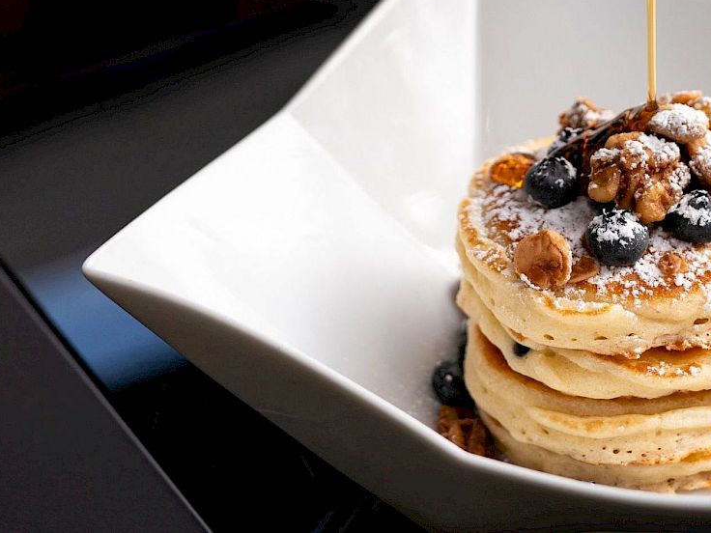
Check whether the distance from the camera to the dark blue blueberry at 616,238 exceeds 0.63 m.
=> No.
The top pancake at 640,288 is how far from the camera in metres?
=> Around 0.492 m.
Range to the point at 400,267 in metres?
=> Around 0.587 m.
